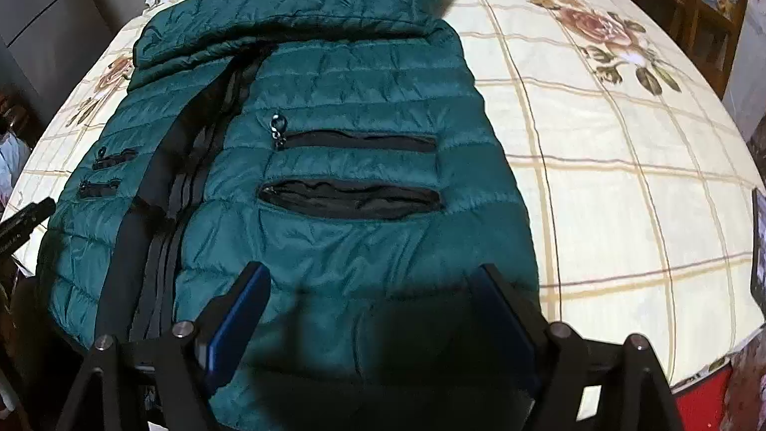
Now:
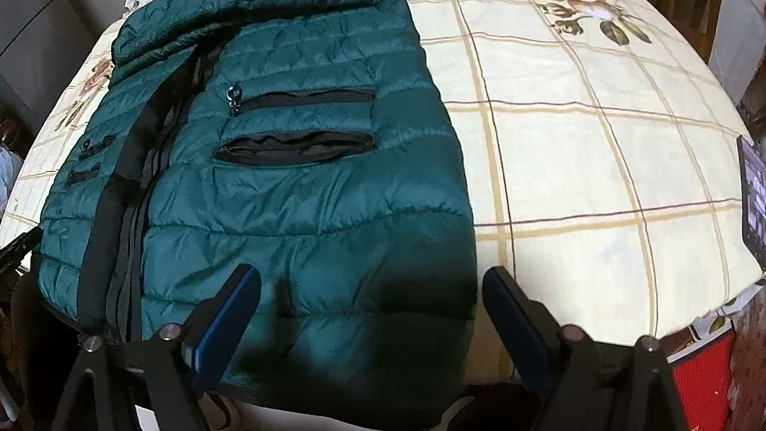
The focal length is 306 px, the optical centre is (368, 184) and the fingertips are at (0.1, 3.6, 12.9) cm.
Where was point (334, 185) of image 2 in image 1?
[404, 249]
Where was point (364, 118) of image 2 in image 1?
[429, 172]
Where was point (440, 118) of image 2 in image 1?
[509, 181]
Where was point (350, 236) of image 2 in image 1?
[423, 306]
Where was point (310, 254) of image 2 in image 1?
[379, 320]
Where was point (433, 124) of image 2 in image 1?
[503, 189]
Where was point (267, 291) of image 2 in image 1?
[330, 355]
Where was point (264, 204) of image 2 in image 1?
[325, 261]
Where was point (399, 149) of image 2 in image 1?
[471, 215]
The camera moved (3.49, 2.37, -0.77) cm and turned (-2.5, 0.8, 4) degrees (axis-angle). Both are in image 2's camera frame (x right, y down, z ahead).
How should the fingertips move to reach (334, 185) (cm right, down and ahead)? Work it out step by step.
Same point in image 1: (404, 249)
Lens distortion: small
With the camera's turn undone = (404, 249) rotated by (2.5, -0.8, -4) degrees = (403, 233)
Shift in x = 403 - 334 = 69 px
Pixels from centre = 403 - 368 = 35 px
Depth = (focal length * move right - pixels from centre * move ahead) / shift = (306 * 3.49 - 35 * (-0.77)) / 69 = (1067.94 - (-26.95)) / 69 = 1094.89 / 69 = 15.9 cm
Right of the camera = (x - centre x) * depth / focal length = (334 - 368) * 15.9 / 306 = -1.8 cm
Down from the camera = (y - centre y) * depth / focal length = (185 - 184) * 15.9 / 306 = 0.1 cm
Offset = (right, down, depth) - fingertips = (-1.8, 0.1, 15.9) - (0.1, 3.6, 12.9) = (-1.9, -3.5, 3.0) cm
Would closing now pinch that exact spot? no
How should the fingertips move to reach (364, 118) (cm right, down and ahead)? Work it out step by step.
Same point in image 1: (429, 172)
Lens distortion: small
With the camera's turn undone = (429, 172) rotated by (2.5, -0.8, -4) degrees = (423, 155)
Shift in x = 423 - 364 = 59 px
Pixels from centre = 423 - 368 = 55 px
Depth = (focal length * move right - pixels from centre * move ahead) / shift = (306 * 3.49 - 55 * (-0.77)) / 59 = (1067.94 - (-42.35)) / 59 = 1110.29 / 59 = 18.8 cm
Right of the camera = (x - centre x) * depth / focal length = (364 - 368) * 18.8 / 306 = -0.2 cm
Down from the camera = (y - centre y) * depth / focal length = (118 - 184) * 18.8 / 306 = -4.1 cm
Offset = (right, down, depth) - fingertips = (-0.2, -4.1, 18.8) - (0.1, 3.6, 12.9) = (-0.3, -7.7, 5.9) cm
Would closing now pinch that exact spot? no
